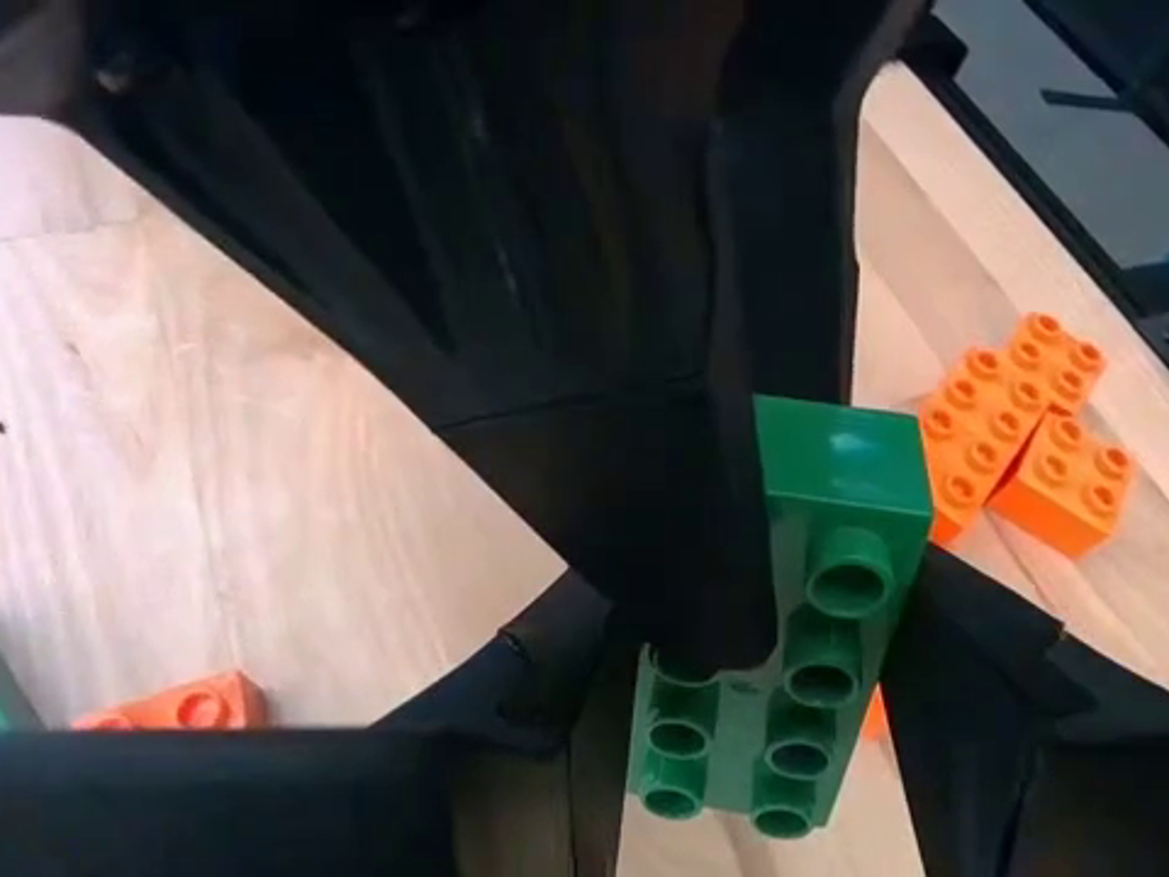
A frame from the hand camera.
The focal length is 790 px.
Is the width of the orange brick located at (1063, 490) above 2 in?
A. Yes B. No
B
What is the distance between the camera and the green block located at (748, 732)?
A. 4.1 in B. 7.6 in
A
